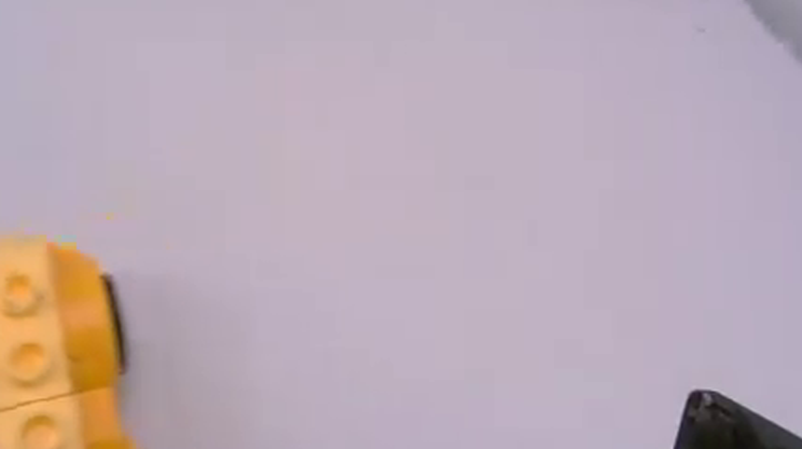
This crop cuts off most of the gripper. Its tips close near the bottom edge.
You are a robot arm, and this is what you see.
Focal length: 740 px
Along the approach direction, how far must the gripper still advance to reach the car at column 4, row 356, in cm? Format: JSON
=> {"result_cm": 4.9}
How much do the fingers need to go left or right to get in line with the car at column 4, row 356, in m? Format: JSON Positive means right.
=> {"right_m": -0.066}
